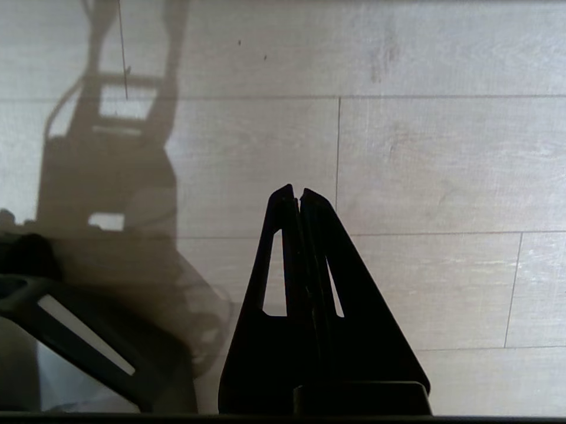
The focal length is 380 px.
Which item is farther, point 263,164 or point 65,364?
point 263,164

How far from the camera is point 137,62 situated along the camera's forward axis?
50.6 cm

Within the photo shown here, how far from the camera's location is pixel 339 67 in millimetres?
522

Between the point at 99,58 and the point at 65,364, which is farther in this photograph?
the point at 99,58

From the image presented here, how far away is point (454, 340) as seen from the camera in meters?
0.635

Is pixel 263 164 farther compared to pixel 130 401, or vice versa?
pixel 263 164

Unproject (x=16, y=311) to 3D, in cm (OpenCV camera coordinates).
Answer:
(-23.1, 8.6, 31.9)

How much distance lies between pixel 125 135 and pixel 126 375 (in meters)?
0.320

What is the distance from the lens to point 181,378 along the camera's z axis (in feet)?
1.736

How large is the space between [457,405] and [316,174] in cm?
48.2

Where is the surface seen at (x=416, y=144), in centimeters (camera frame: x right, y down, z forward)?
(19.1, -9.7, 55.3)

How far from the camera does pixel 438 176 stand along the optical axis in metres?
0.567

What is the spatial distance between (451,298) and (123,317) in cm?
52.1

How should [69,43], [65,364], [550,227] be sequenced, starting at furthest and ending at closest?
[550,227]
[69,43]
[65,364]

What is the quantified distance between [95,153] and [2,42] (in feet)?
0.599

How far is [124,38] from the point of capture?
49.7cm

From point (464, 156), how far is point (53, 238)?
618 millimetres

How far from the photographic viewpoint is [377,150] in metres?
0.552

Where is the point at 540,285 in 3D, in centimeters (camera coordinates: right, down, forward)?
(41.2, 11.8, 62.0)

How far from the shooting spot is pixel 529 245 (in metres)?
0.602

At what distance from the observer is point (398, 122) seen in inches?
21.44

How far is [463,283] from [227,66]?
487 mm

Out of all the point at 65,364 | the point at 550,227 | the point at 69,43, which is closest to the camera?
the point at 65,364
